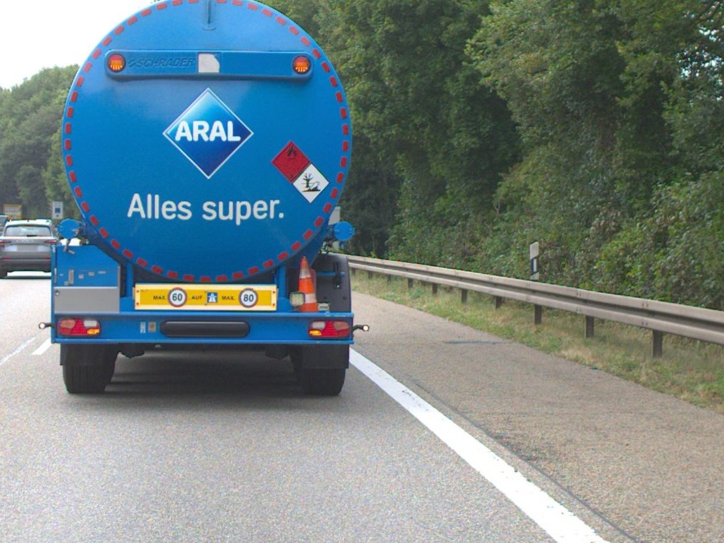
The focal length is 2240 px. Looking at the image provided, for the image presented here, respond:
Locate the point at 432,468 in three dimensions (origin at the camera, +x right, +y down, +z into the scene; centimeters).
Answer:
(44, 123, 1407)

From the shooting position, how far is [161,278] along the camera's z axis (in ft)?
59.5

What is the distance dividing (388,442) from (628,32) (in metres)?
26.5

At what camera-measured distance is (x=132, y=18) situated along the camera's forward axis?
17.4m

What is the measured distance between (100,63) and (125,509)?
21.1 ft

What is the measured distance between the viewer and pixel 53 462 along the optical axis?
548 inches

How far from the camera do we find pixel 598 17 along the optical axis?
41.0 metres

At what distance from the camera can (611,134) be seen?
42314 mm

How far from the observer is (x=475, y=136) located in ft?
184

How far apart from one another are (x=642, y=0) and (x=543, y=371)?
1447 cm

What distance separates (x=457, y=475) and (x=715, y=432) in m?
3.67

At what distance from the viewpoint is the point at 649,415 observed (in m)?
18.0

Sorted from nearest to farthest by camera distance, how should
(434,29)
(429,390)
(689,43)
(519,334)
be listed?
(429,390)
(519,334)
(689,43)
(434,29)

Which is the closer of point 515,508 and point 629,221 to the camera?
point 515,508

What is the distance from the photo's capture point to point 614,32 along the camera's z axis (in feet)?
134

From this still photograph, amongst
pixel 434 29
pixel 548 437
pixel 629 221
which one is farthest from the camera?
pixel 434 29

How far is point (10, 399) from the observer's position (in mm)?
18526

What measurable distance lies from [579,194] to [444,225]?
66.1 feet

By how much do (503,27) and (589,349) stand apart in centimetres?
2242

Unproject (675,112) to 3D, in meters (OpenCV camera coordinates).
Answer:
(5.78, -2.92, 41.57)

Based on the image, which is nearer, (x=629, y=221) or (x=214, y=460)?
(x=214, y=460)

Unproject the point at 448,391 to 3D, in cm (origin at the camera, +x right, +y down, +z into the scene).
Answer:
(79, 108, 2049)

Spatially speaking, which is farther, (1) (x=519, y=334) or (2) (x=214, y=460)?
(1) (x=519, y=334)
